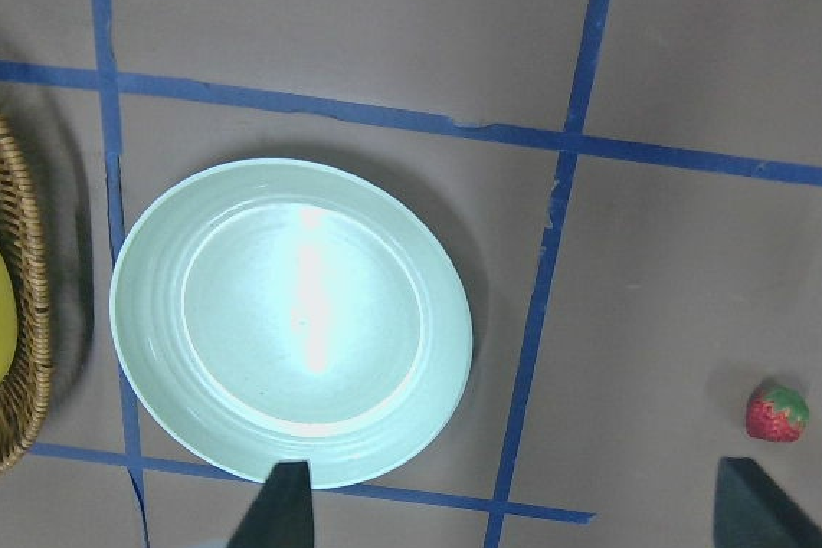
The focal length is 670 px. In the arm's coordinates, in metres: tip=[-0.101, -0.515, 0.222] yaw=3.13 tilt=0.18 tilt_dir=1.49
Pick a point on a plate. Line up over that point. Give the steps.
Plate: at (290, 318)
Going straight down, the gripper lands at: (497, 232)
Offset right in the image: about -0.117 m
Offset up in the image: about -0.048 m
Image right, in the arm's axes = (cos(yaw), sin(yaw)) = (cos(3.13), sin(3.13)) = (-1.000, 0.012)
Image up, in the arm's axes = (-sin(yaw), cos(yaw)) = (-0.012, -1.000)
Move = offset right * image right + offset up * image up = -0.117 * (-1.000, 0.012) + (-0.048) * (-0.012, -1.000) = (0.118, 0.047) m
Target = tip + move = (-0.101, -0.515) + (0.118, 0.047) = (0.017, -0.468) m
Distance to move = sqrt(0.118^2 + 0.047^2) = 0.127 m
Lined up to begin with (within 0.02 m)? 0.127 >= 0.02, so no
